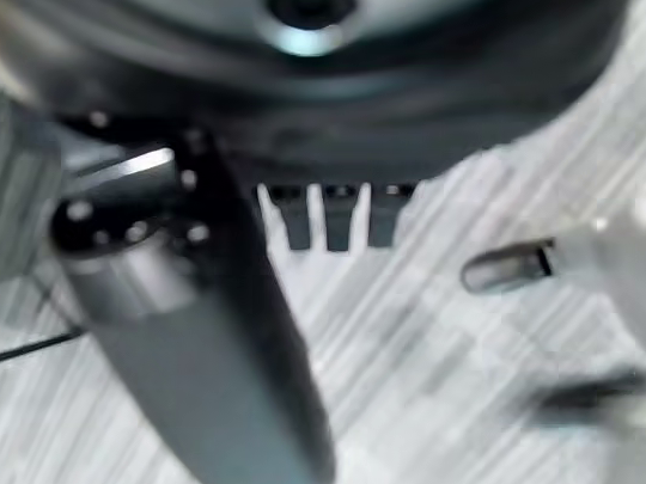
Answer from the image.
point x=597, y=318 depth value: 53.5 cm
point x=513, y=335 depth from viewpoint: 57.3 cm
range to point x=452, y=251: 58.3 cm
